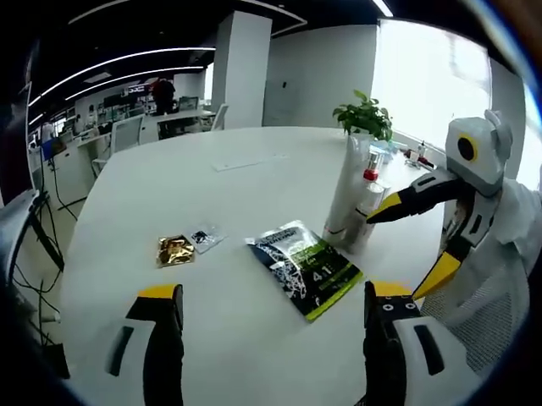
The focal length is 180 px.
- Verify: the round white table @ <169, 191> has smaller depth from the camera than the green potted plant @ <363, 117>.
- yes
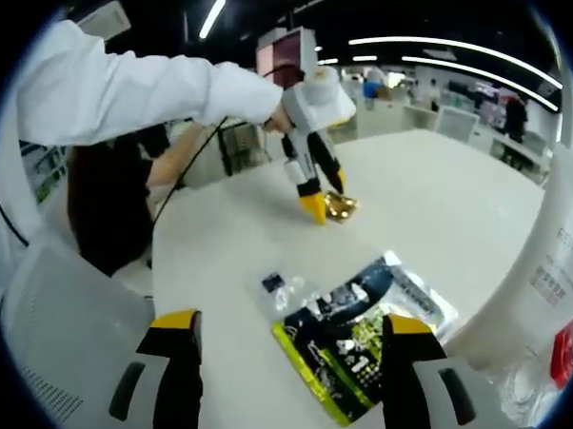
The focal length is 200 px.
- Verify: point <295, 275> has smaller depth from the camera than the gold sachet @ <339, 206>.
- yes
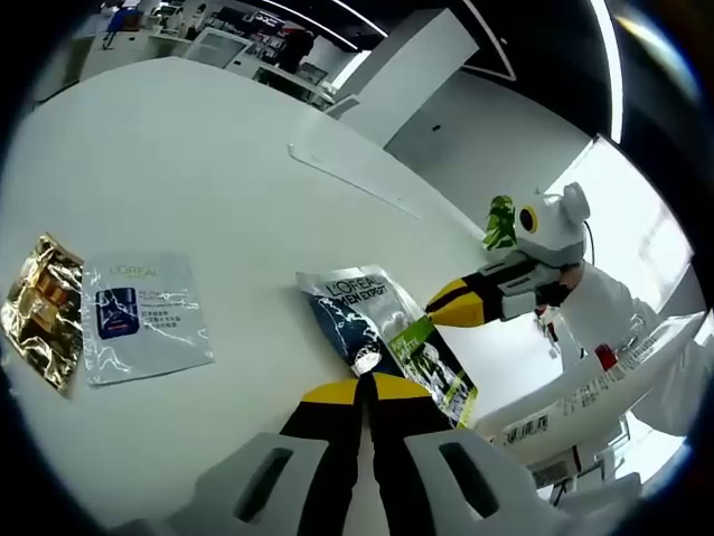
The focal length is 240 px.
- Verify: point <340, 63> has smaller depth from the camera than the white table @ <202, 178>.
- no
